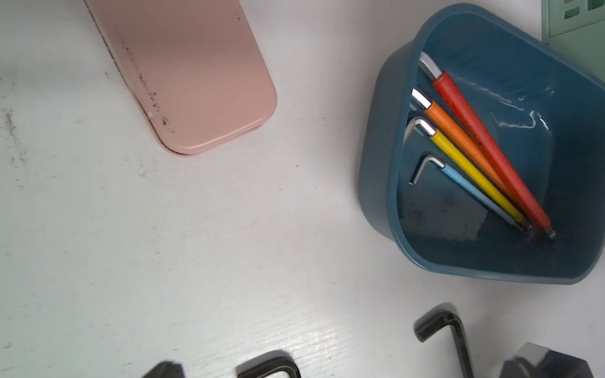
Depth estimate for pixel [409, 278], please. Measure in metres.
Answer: About 0.281 metres from the camera.
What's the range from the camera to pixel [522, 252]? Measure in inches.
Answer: Looks like 11.9 inches.
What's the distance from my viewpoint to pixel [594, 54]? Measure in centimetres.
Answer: 27.8 centimetres or so.
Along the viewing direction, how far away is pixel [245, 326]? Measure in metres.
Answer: Pixel [245, 326] sits about 0.238 metres away.
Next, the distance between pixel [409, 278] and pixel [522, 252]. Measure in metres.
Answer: Somewhere around 0.124 metres.
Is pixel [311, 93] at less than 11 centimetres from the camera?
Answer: no
